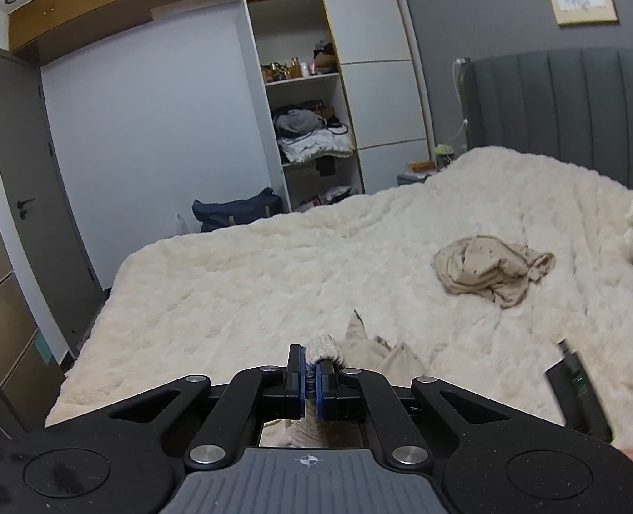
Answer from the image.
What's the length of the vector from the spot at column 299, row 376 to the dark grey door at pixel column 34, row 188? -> 2.73 meters
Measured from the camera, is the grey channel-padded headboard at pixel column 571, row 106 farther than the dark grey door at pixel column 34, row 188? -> no
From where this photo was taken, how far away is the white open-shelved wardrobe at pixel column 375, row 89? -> 2.21 meters
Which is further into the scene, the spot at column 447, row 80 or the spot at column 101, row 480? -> the spot at column 447, row 80
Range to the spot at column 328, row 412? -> 0.10 meters
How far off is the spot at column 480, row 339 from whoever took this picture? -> 0.55 meters
